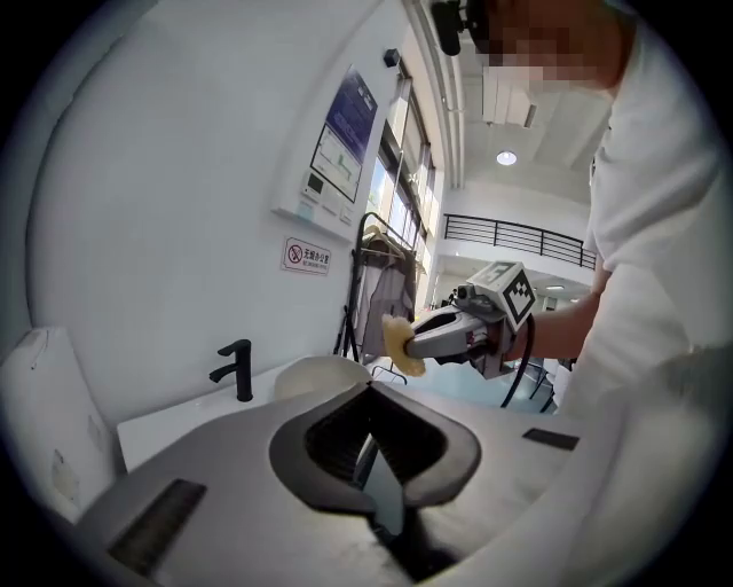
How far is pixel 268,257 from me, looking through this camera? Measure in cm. 49.5 cm.
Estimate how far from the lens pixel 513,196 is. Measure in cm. 378.8 cm.
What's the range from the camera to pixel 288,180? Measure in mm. 439 mm.
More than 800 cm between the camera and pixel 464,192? No.
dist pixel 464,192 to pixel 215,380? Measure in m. 6.357 m.
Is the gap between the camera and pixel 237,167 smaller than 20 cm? No.
